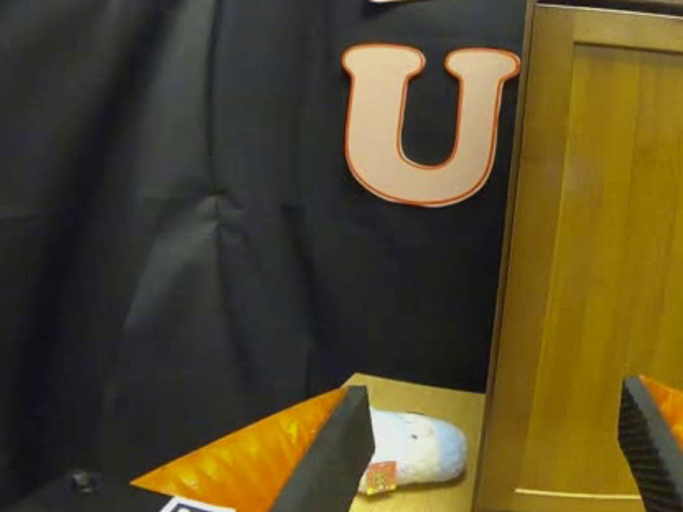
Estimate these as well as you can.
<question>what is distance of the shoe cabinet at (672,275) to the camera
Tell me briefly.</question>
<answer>It's about 12.9 inches away.</answer>
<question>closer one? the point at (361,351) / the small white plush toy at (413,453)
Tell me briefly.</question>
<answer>I'd say the small white plush toy at (413,453).</answer>
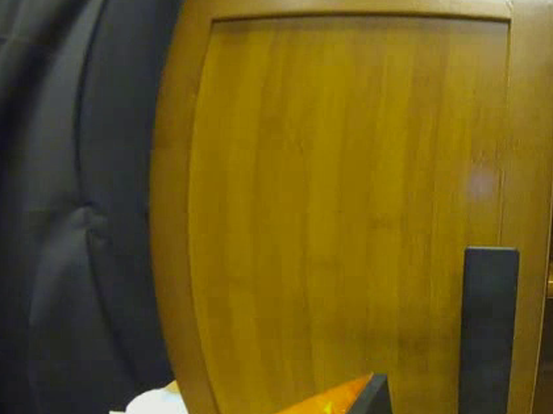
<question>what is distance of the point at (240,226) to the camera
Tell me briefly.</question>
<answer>It's about 11.3 inches away.</answer>
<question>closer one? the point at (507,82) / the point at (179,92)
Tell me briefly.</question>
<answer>I'd say the point at (507,82).</answer>
